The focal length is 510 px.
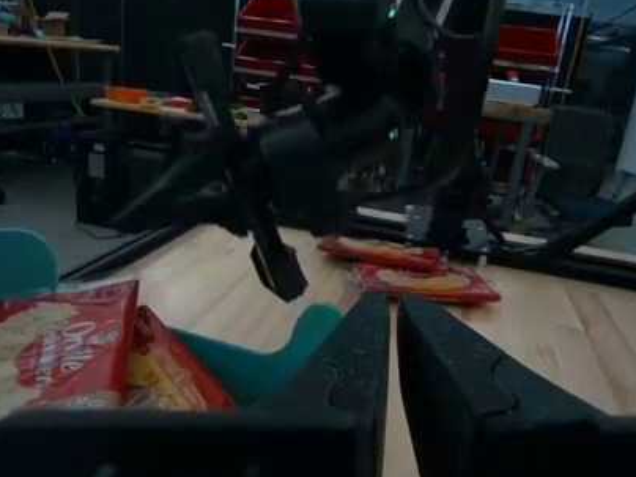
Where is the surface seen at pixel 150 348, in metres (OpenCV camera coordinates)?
(-0.095, 0.063, 0.299)

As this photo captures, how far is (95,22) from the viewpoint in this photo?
12.474 ft

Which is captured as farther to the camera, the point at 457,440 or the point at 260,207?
the point at 260,207

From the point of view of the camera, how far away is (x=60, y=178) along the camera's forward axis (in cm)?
379.7

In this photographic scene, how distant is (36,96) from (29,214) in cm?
82.9

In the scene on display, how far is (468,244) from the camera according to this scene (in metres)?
0.740

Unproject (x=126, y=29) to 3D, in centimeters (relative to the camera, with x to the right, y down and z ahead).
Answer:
(-138.9, -152.6, 376.3)

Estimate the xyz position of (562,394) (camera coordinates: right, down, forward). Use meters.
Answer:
(0.030, 0.019, 0.061)

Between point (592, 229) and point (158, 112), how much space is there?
2589 mm

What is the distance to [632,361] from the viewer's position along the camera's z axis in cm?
50.9

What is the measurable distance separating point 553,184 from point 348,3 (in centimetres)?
321.2

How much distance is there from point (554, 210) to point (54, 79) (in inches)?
139.85

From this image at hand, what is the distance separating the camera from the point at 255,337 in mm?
483

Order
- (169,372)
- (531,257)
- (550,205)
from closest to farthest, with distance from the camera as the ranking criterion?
1. (169,372)
2. (531,257)
3. (550,205)

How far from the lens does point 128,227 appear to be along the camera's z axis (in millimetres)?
332

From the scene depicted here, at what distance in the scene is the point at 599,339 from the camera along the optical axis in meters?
0.548

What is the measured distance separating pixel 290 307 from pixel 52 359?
0.294 meters

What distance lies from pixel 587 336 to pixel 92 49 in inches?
150.41

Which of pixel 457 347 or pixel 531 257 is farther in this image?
pixel 531 257

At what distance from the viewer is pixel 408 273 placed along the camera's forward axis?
639mm

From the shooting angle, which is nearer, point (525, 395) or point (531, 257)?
point (525, 395)

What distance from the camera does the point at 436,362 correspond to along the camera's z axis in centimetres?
7.4

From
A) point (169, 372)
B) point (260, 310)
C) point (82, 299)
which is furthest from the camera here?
point (260, 310)
